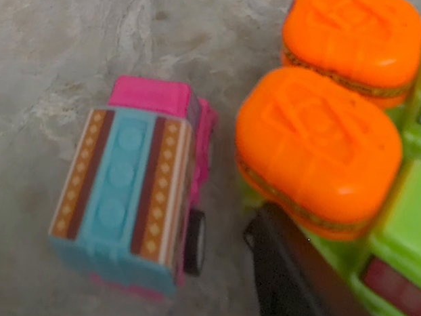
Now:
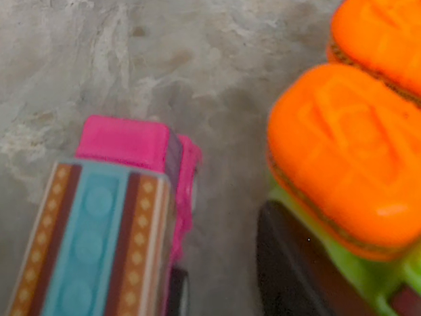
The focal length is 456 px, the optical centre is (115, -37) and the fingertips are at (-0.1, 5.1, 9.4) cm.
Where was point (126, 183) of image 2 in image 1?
[153, 125]
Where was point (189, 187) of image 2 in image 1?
[206, 144]
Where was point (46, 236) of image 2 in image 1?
[84, 165]
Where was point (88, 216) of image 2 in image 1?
[120, 150]
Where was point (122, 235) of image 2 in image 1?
[150, 165]
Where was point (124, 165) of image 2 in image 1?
[151, 111]
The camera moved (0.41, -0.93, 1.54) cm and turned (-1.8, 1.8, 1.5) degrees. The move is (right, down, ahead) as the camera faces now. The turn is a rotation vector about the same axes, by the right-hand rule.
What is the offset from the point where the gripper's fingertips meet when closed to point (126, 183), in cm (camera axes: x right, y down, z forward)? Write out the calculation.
Match in image 1: (153, 125)
Lens distortion: small
Without the rotation = (153, 125) rotated by (1.8, -1.8, -1.5) degrees = (142, 108)
Disparity in y = 108 - 183 = -75 px
Pixels from centre = 108 - (-37) = 145 px
Depth = (focal length * move down - pixels from centre * move ahead) / disparity = (456 * (-0.93) - 145 * 1.54) / (-75) = (-424.08 - 223.3) / (-75) = -647.38 / (-75) = 8.6 cm
Right of the camera ~ 0.2 cm
Down from the camera ~ 3.9 cm
From the fingertips = (right, down, depth) - fingertips = (0.2, 3.9, 8.6) - (-0.1, 5.1, 9.4) = (0.3, -1.2, -0.8) cm
Would closing now pinch that exact spot? maybe
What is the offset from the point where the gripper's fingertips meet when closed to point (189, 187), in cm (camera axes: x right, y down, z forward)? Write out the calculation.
Match in image 1: (206, 144)
Lens distortion: small
Without the rotation = (206, 144) rotated by (1.8, -1.8, -1.5) degrees = (195, 124)
Disparity in y = 124 - 187 = -63 px
Pixels from centre = 124 - (-37) = 161 px
Depth = (focal length * move down - pixels from centre * move ahead) / disparity = (456 * (-0.93) - 161 * 1.54) / (-63) = (-424.08 - 247.94) / (-63) = -672.02 / (-63) = 10.7 cm
Right of the camera ~ 1.7 cm
Down from the camera ~ 4.9 cm
From the fingertips = (right, down, depth) - fingertips = (1.7, 4.9, 10.7) - (-0.1, 5.1, 9.4) = (1.8, -0.2, 1.3) cm
Would closing now pinch that exact spot? maybe
